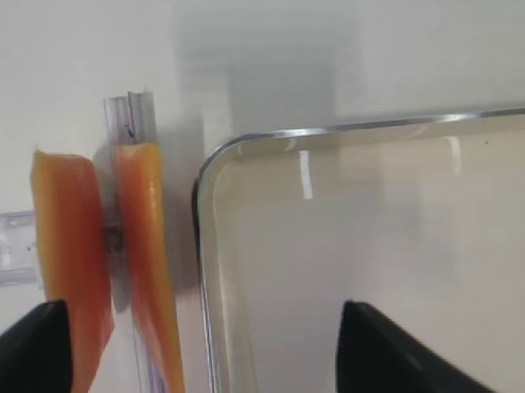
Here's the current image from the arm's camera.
Question: How far does the cheese at (x=74, y=269) lie from the point of view of this shot (inches)? A rough figure will do. Leave out the unit.
Answer: 7

Question: If you want to line up with the cheese at (x=74, y=269), is it a left or a right move?
Answer: left

